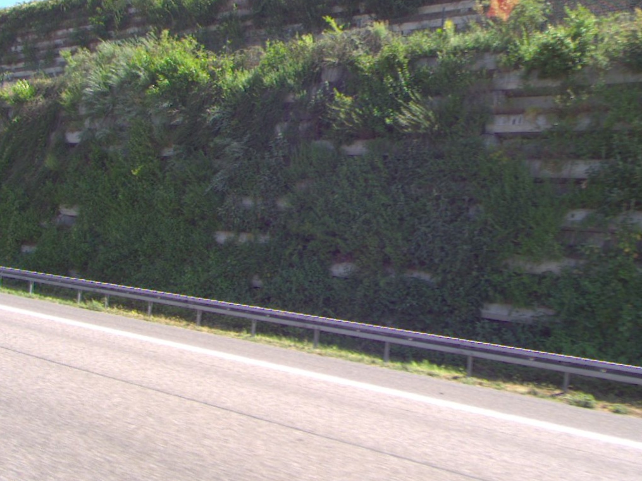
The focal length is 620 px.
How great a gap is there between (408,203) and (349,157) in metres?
3.12

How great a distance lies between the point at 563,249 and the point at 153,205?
14.7 meters

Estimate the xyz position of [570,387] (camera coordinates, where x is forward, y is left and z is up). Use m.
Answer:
(13.48, -5.53, -3.14)

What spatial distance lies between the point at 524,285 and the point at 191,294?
10.8 m

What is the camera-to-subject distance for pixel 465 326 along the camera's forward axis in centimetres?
1603

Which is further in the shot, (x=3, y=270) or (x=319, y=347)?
(x=3, y=270)

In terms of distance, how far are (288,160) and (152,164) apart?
6.43 m

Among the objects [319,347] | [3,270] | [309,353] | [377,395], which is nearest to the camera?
[377,395]

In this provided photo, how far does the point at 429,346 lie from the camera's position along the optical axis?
43.5 feet

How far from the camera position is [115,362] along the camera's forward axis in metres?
9.61

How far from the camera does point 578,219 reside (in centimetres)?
1550

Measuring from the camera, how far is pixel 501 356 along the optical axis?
40.7 ft

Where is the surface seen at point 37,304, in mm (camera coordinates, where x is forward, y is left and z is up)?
(18535, 8310, -1845)

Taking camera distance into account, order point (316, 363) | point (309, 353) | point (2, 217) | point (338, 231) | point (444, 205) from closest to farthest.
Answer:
point (316, 363), point (309, 353), point (444, 205), point (338, 231), point (2, 217)

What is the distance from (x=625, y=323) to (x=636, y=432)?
5315mm

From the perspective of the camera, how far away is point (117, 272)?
23127 millimetres

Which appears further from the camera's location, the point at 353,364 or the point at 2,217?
the point at 2,217

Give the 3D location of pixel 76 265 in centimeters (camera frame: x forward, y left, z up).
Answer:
(2456, 946, -96)

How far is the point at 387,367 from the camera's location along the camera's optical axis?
13.5 metres

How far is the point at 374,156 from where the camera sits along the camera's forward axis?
61.9ft

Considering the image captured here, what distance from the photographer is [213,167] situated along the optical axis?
22.5m

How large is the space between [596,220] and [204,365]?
1016cm

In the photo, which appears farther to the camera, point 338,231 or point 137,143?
point 137,143
